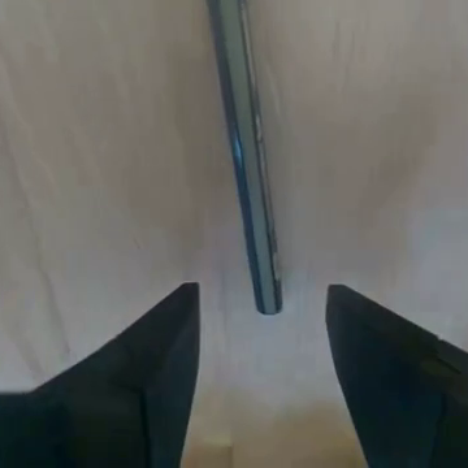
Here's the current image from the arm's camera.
From the wrist cam's point of view, where is the dark pencil relative to the gripper's aim, horizontally and vertically? Tell me briefly.
0.7 cm to the left and 3.9 cm up, roughly.
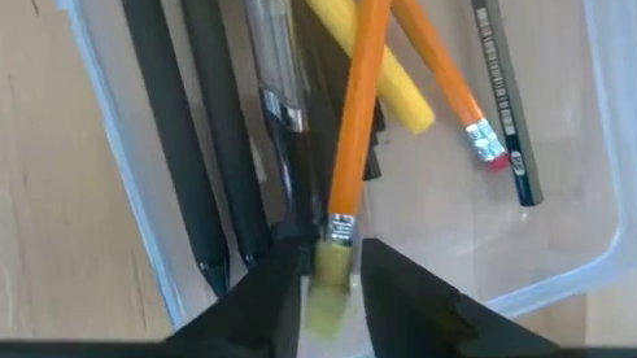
From the wrist cam's point of view, where is the orange pencil seen at (x=358, y=108) relative to the gripper's aim, horizontally and vertically? Tell me briefly.
0.6 cm to the right and 3.9 cm up, roughly.
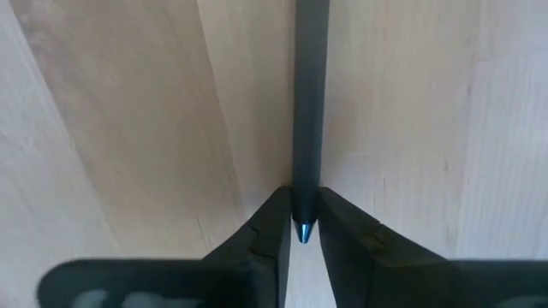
From the wrist cam's point of view, where is the dark grey pen relative to the gripper's aim, horizontally and vertically? Tell me briefly.
0.0 cm to the right and 4.1 cm up, roughly.
